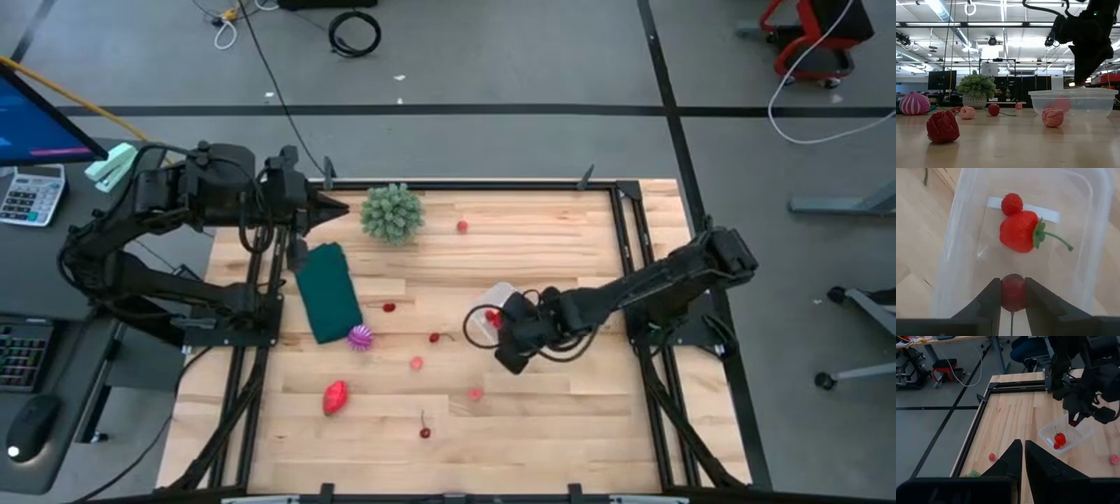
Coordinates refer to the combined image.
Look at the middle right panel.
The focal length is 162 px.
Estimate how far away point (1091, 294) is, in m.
0.18
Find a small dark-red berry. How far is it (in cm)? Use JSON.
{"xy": [1013, 292], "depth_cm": 9.6}
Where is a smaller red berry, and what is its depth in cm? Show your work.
Pixel: (1011, 203)
Edge pixels: (1001, 208), (1021, 199)
Apparent span = sqrt((1021 - 1001)^2 + (208 - 199)^2) = 22 px
True span ≈ 2.2 cm
Depth = focal length * true span / apparent span = 162 * 2.2 / 22 = 16.2 cm
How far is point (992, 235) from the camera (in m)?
0.18
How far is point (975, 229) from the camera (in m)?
0.18
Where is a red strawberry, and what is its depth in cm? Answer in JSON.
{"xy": [1021, 230], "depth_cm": 14.8}
